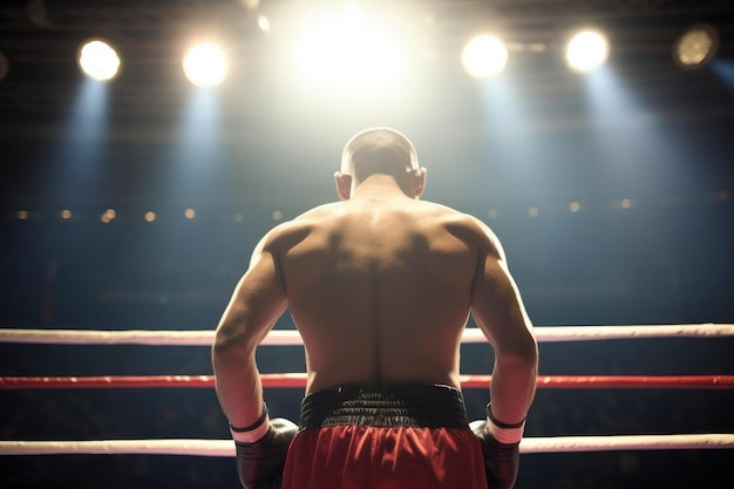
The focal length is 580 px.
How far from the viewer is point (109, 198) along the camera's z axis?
519 centimetres

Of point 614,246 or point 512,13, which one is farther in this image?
point 614,246

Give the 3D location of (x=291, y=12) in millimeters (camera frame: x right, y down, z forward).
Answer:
(-408, -1253, 3109)

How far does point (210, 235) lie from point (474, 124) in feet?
10.7

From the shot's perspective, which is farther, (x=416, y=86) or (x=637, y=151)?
(x=637, y=151)

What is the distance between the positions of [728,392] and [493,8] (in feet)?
14.2

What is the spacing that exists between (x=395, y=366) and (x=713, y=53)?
11.0 feet

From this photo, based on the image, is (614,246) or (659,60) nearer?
(659,60)

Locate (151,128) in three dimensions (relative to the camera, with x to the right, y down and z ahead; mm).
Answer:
(-1754, -946, 4695)

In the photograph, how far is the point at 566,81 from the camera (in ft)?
14.1

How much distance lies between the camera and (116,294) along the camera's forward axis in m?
6.26

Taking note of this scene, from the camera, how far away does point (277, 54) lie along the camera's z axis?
3.67 m

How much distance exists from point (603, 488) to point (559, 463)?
0.38 metres

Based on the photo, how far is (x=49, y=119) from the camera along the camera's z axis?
179 inches

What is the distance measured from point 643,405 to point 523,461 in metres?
1.22

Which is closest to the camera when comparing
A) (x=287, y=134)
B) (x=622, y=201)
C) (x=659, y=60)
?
(x=659, y=60)

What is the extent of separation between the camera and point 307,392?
1181mm

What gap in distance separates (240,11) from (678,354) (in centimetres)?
517

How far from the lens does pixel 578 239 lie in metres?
6.34

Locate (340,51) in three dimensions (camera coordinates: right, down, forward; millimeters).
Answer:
(-157, -1152, 3430)

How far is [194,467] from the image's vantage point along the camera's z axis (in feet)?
16.4

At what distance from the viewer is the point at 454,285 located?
119 centimetres

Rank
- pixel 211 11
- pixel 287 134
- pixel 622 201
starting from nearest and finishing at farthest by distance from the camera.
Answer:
pixel 211 11
pixel 287 134
pixel 622 201
